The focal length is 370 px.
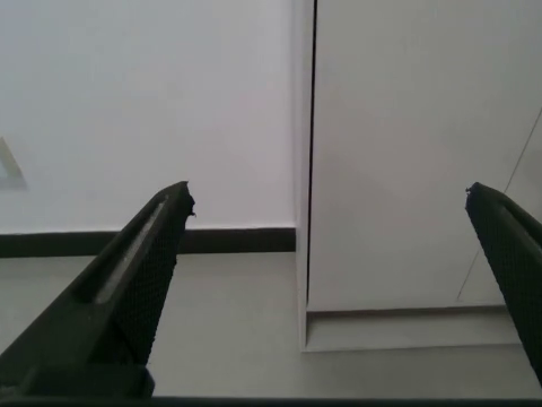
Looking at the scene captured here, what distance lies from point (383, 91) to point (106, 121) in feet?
1.420

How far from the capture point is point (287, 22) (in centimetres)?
48.5

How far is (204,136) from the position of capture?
583 millimetres

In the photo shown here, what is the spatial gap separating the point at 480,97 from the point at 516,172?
0.332ft

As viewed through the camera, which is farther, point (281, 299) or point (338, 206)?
point (281, 299)

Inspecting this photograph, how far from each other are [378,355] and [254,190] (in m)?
0.337

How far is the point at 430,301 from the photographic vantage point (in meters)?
0.500

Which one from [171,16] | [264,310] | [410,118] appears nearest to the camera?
[410,118]

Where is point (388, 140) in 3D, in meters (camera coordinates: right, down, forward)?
(0.112, -0.059, 0.341)

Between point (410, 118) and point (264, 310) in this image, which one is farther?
point (264, 310)

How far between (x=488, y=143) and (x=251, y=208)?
40.9 cm

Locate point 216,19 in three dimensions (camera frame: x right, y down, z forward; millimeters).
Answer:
(-72, -243, 494)

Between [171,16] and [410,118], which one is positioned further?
[171,16]

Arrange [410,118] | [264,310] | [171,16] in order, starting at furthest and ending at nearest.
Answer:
[264,310], [171,16], [410,118]

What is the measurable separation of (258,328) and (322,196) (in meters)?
0.318

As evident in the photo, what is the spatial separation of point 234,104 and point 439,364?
51.1 cm

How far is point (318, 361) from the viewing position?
55.9 cm

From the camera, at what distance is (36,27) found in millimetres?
506

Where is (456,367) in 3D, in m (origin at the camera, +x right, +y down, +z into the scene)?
(0.290, 0.257, 0.544)

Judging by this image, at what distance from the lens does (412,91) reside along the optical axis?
12.26 inches

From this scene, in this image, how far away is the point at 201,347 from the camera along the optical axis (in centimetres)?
58.3

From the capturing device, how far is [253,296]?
64.2 centimetres

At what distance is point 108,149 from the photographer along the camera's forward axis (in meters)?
0.598
